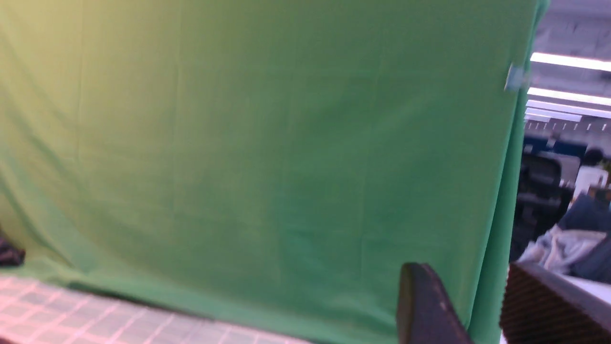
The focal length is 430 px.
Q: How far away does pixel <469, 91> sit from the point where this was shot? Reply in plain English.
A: It's 59.0 cm away.
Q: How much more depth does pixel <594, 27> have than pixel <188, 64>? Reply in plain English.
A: By about 359.7 cm.
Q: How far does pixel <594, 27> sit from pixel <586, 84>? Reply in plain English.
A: 55.9 cm
